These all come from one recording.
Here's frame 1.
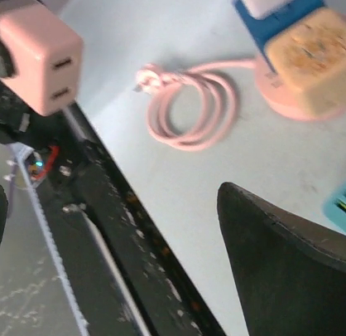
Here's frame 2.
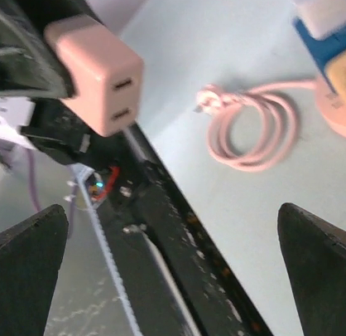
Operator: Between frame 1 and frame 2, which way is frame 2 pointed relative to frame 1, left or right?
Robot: Left.
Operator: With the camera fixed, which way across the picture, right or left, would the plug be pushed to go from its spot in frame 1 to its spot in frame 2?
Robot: Right.
